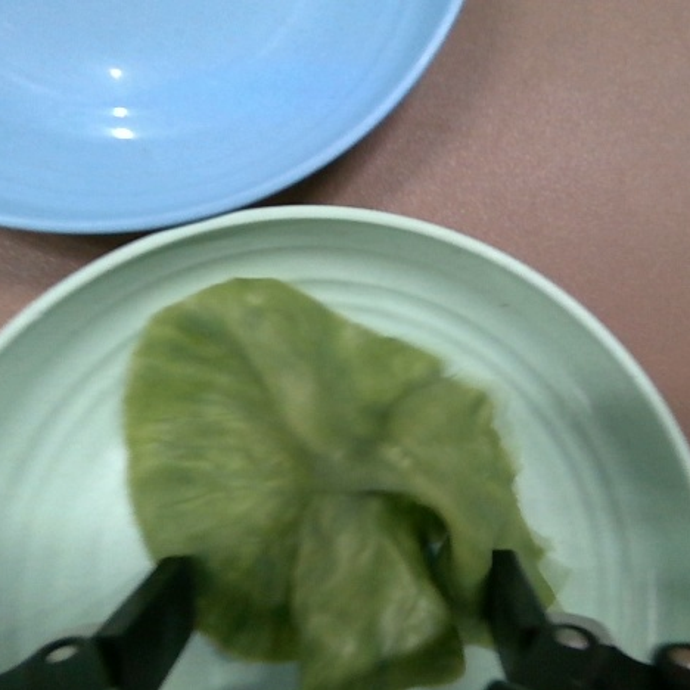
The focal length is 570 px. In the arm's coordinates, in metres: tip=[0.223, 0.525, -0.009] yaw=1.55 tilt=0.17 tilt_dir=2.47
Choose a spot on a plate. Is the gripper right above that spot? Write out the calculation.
Plate: at (22, 546)
Where the gripper would land: (340, 563)
Offset right in the picture: about -0.082 m
Offset up in the picture: about 0.012 m
Picture right, in the arm's axes = (cos(yaw), sin(yaw)) = (cos(1.55), sin(1.55)) = (0.021, 1.000)
Picture up, in the arm's axes = (-sin(yaw), cos(yaw)) = (-1.000, 0.021)
Move = offset right * picture right + offset up * picture up = -0.082 * (0.021, 1.000) + 0.012 * (-1.000, 0.021) = (-0.014, -0.082) m
New position = tip + move = (0.223, 0.525) + (-0.014, -0.082) = (0.209, 0.443) m
Distance to move = sqrt((-0.014)^2 + (-0.082)^2) = 0.083 m
Lined up (within 0.02 m)? 0.083 >= 0.02, so no
